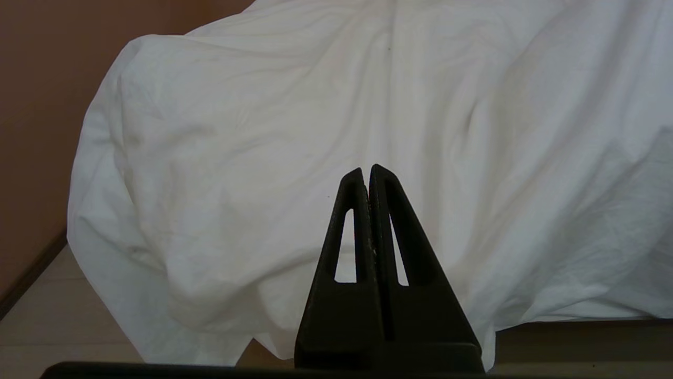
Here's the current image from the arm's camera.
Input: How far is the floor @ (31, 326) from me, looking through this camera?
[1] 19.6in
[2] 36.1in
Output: 2
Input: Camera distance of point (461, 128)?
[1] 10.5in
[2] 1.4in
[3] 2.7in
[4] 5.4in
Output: 1
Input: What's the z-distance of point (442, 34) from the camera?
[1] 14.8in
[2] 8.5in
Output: 1
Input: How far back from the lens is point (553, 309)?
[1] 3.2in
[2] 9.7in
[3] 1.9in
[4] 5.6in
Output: 2
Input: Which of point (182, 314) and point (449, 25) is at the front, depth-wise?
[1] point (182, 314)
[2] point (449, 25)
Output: 1
